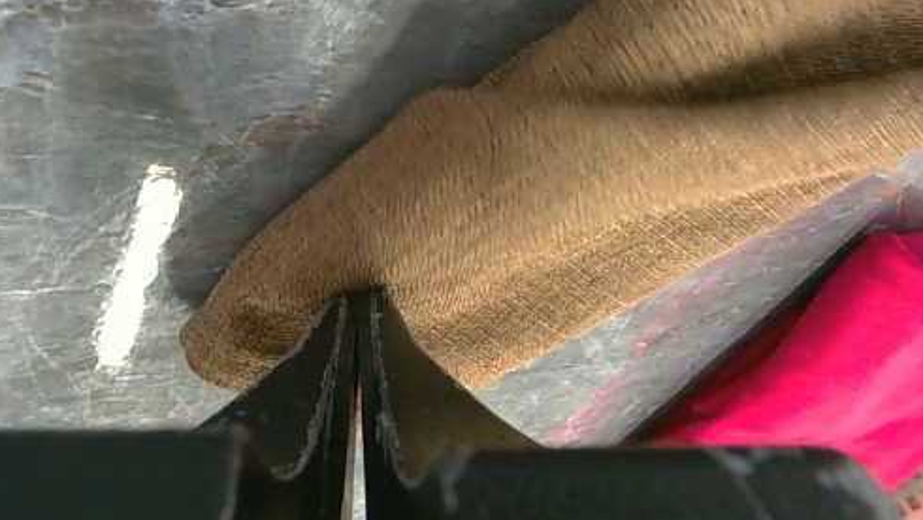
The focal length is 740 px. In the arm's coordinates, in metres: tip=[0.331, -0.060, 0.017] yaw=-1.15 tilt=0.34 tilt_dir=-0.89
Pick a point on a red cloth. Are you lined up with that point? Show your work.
Red cloth: at (858, 381)
Going straight down, the gripper lands at: (339, 260)
Gap right in the picture ≈ 0.175 m
Gap up in the picture ≈ -0.100 m
Picture right, in the arm's axes = (cos(yaw), sin(yaw)) = (cos(-1.15), sin(-1.15)) = (0.408, -0.913)
Picture up, in the arm's axes = (-sin(yaw), cos(yaw)) = (0.913, 0.408)
Move = gap right * picture right + gap up * picture up = 0.175 * (0.408, -0.913) + (-0.100) * (0.913, 0.408) = (-0.020, -0.201) m
Target = tip + move = (0.331, -0.060) + (-0.020, -0.201) = (0.311, -0.261) m
Length of the move = sqrt((-0.020)^2 + (-0.201)^2) = 0.202 m
Lined up (within 0.02 m)? 0.202 >= 0.02, so no
